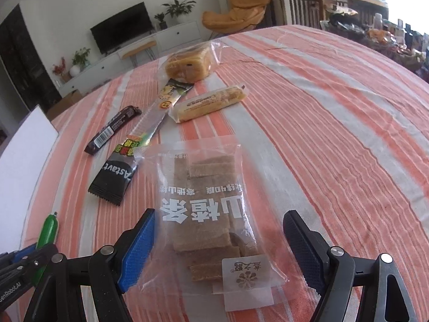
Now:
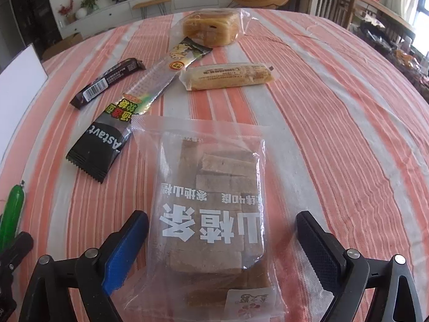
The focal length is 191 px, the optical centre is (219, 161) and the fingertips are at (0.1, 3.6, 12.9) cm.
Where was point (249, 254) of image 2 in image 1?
[236, 228]
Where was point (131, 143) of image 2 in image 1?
[138, 172]
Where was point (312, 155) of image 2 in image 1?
[286, 148]
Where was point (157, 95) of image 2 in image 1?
[154, 132]
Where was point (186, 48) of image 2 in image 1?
[171, 89]
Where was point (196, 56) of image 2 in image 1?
[181, 93]
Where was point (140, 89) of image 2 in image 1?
[140, 129]
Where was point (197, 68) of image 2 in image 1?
[182, 103]
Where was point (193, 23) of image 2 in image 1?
[173, 65]
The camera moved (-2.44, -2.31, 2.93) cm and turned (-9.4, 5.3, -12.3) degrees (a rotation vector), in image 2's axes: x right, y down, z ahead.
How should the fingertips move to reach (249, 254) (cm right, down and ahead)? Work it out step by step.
Match in image 1: (236, 228)
Lens distortion: too large to triangulate
Depth by eye ≈ 8.8 cm
Right of the camera ≈ 1.6 cm
Down from the camera ≈ 4.7 cm
Offset = (right, down, depth) − fingertips = (1.6, 4.7, 8.8) − (0.1, 3.6, 12.9) = (1.5, 1.1, -4.1) cm
Would the fingertips close on that exact spot? maybe
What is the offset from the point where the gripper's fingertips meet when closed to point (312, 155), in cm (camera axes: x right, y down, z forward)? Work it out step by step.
Match in image 1: (286, 148)
Lens distortion: too large to triangulate
Depth by eye ≈ 14.0 cm
Right of the camera ≈ 7.5 cm
Down from the camera ≈ -0.4 cm
Offset = (right, down, depth) − fingertips = (7.5, -0.4, 14.0) − (0.1, 3.6, 12.9) = (7.4, -4.0, 1.1) cm
Would the fingertips close on that exact spot? no
